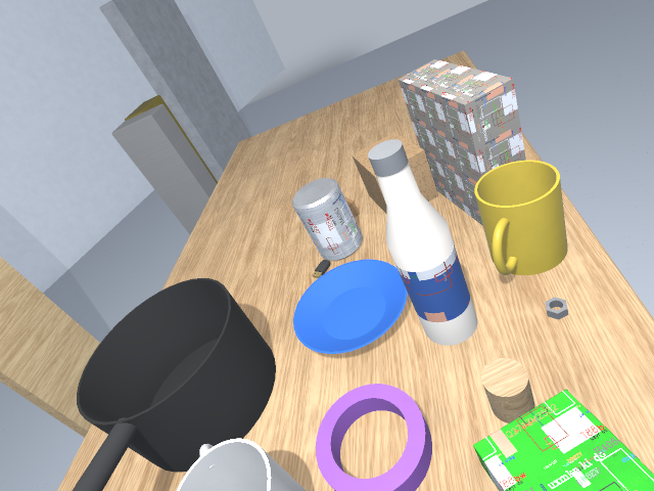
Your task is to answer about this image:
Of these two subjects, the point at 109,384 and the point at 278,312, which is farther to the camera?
the point at 278,312

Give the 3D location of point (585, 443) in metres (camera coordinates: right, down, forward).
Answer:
(0.187, 0.143, 0.306)

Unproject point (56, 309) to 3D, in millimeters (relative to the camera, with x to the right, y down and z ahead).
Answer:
(-990, 234, 1542)

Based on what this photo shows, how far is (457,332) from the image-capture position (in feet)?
1.460

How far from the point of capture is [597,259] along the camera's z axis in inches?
18.24

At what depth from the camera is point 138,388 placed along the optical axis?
0.565m

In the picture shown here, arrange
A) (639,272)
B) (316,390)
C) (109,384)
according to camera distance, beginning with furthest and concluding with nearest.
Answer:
(639,272), (109,384), (316,390)

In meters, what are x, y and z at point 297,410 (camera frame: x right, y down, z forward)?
(-0.033, 0.186, 0.475)

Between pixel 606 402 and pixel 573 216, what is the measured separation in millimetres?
249

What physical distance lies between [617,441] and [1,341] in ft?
5.340

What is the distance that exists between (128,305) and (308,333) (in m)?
2.260

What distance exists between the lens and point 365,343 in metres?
0.478

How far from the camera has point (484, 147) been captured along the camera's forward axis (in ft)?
1.583

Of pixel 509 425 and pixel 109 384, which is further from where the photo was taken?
pixel 109 384

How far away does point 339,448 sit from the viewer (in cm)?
41.9

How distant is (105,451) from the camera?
38.1 cm

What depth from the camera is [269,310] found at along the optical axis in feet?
2.070

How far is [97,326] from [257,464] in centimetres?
241.6

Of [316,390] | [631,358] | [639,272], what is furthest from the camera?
[639,272]

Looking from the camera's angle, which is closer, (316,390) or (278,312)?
(316,390)

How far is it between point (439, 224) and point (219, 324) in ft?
1.207

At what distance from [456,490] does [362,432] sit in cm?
10.4

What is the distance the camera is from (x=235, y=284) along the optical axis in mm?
720
